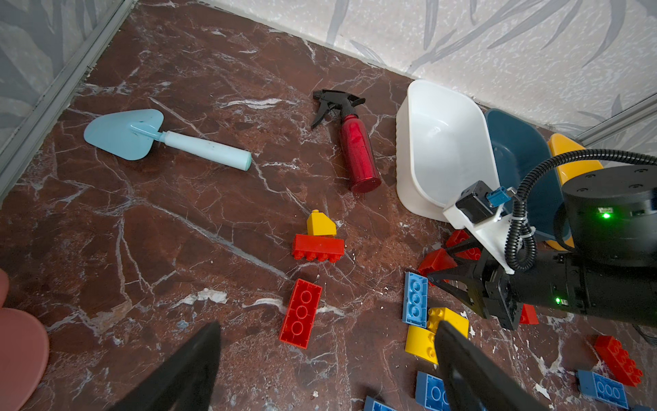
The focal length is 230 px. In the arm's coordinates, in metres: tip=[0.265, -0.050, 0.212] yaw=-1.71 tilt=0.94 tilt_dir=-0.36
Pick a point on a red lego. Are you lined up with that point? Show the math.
Red lego: at (304, 300)
Where the gripper would land, going straight down: (273, 328)
Error right in the image ≈ 0.034 m
Error up in the image ≈ 0.027 m
Image right, in the arm's axes = (cos(yaw), sin(yaw)) = (cos(-1.71), sin(-1.71)) = (-0.139, -0.990)
Image up, in the arm's axes = (-sin(yaw), cos(yaw)) = (0.990, -0.139)
Move = error right × image right + error up × image up = 0.034 × (-0.139, -0.990) + 0.027 × (0.990, -0.139) = (0.022, -0.037) m
New position = tip + move = (0.265, -0.050) + (0.022, -0.037) = (0.287, -0.087) m
Distance to move = √(0.022² + (-0.037)²) = 0.043 m
Lined up (within 0.02 m)? 0.043 ≥ 0.02, so no
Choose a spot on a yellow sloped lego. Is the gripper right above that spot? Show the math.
Yellow sloped lego: at (421, 338)
Where the gripper would land, going straight down: (273, 328)
Error right in the image ≈ 0.190 m
Error up in the image ≈ -0.014 m
Image right, in the arm's axes = (cos(yaw), sin(yaw)) = (cos(-1.71), sin(-1.71)) = (-0.139, -0.990)
Image up, in the arm's axes = (-sin(yaw), cos(yaw)) = (0.990, -0.139)
Move = error right × image right + error up × image up = 0.190 × (-0.139, -0.990) + (-0.014) × (0.990, -0.139) = (-0.040, -0.186) m
New position = tip + move = (0.265, -0.050) + (-0.040, -0.186) = (0.225, -0.236) m
Distance to move = √((-0.040)² + (-0.186)²) = 0.190 m
Lined up (within 0.02 m)? 0.190 ≥ 0.02, so no
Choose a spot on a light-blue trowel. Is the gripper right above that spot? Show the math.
Light-blue trowel: at (124, 133)
Where the gripper would land, going straight down: (273, 328)
Error right in the image ≈ -0.197 m
Error up in the image ≈ 0.197 m
Image right, in the arm's axes = (cos(yaw), sin(yaw)) = (cos(-1.71), sin(-1.71)) = (-0.139, -0.990)
Image up, in the arm's axes = (-sin(yaw), cos(yaw)) = (0.990, -0.139)
Move = error right × image right + error up × image up = -0.197 × (-0.139, -0.990) + 0.197 × (0.990, -0.139) = (0.222, 0.168) m
New position = tip + move = (0.265, -0.050) + (0.222, 0.168) = (0.487, 0.118) m
Distance to move = √(0.222² + 0.168²) = 0.278 m
Lined up (within 0.02 m)? 0.278 ≥ 0.02, so no
